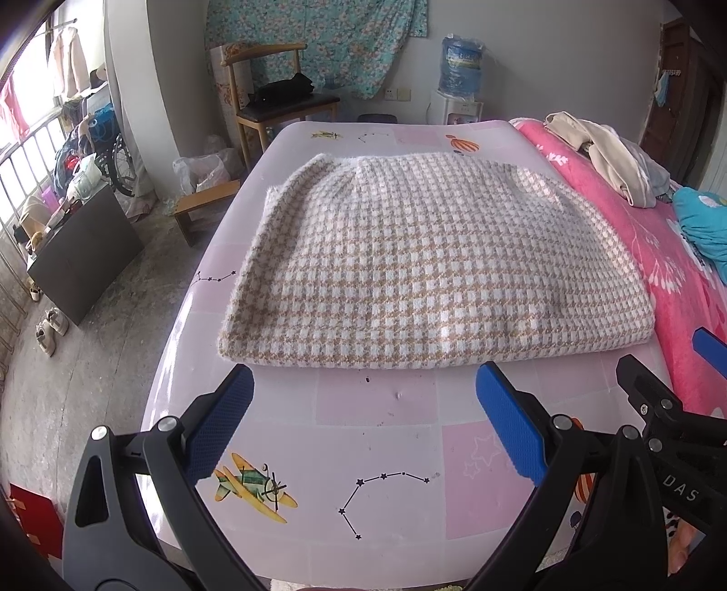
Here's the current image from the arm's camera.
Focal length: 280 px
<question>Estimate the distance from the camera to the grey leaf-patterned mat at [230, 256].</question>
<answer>I can't answer that: there isn't a grey leaf-patterned mat in the photo.</answer>
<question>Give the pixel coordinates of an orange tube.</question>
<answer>This image doesn't seem to have an orange tube in it.</answer>
